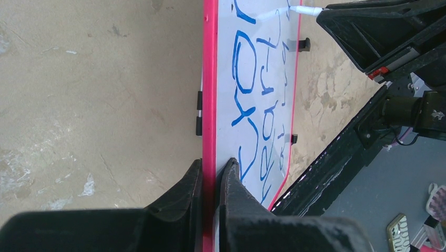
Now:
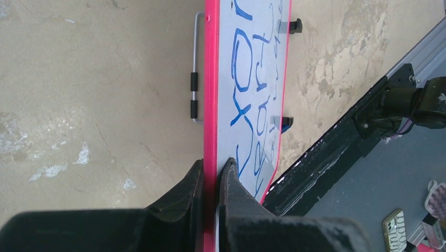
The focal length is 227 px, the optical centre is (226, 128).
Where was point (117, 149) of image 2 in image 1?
[122, 178]
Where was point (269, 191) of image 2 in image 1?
[276, 207]
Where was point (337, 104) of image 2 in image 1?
[340, 116]
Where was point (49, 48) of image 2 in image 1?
[50, 81]
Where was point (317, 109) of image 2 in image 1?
[320, 122]
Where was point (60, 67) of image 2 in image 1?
[62, 99]
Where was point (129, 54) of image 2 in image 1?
[132, 82]
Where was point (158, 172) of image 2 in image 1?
hidden
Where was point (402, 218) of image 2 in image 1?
[405, 222]
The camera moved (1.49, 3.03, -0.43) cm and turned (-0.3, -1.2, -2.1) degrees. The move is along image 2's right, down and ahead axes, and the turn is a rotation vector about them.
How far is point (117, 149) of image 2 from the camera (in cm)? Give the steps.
Same point in image 1: (122, 178)
Lens distortion: small
With the camera's turn undone = (122, 178) rotated by (0.3, 1.2, 2.1) degrees = (126, 173)
Disparity in y = 173 - 149 = 24 px
Pixels from centre = 173 - 128 = 45 px
Depth = (focal length * move down - pixels from centre * move ahead) / disparity = (227 * 3.03 - 45 * (-0.43)) / 24 = (687.81 - (-19.35)) / 24 = 707.16 / 24 = 29.5 cm
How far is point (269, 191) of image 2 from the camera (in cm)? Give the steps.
Same point in image 1: (276, 207)
Lens distortion: small
With the camera's turn undone = (276, 207) rotated by (0.3, 1.2, 2.1) degrees = (278, 208)
Disparity in y = 208 - 191 = 17 px
Pixels from centre = 208 - 128 = 80 px
Depth = (focal length * move down - pixels from centre * move ahead) / disparity = (227 * 3.03 - 80 * (-0.43)) / 17 = (687.81 - (-34.4)) / 17 = 722.21 / 17 = 42.5 cm
